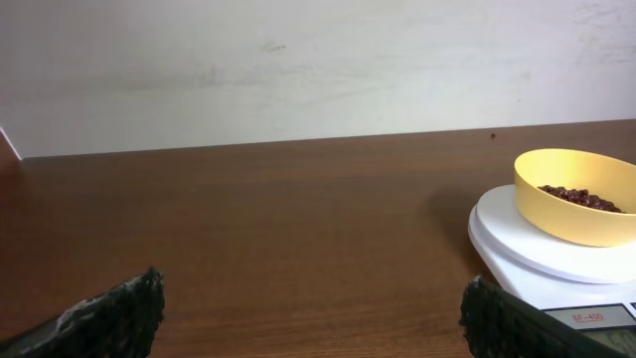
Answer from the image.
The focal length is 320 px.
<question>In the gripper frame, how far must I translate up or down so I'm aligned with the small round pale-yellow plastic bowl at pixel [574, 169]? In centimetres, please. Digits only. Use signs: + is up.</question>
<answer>-6.7</answer>
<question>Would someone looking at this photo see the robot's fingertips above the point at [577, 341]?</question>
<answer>yes</answer>
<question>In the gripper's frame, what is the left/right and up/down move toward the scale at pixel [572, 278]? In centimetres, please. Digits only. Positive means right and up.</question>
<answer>21.3, -12.0</answer>
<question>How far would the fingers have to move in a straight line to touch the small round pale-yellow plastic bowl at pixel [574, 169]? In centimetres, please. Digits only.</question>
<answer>36.9</answer>
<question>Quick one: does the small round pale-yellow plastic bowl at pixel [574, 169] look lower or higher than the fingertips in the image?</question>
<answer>higher</answer>
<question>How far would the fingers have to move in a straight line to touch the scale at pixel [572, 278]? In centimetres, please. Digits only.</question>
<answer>27.8</answer>
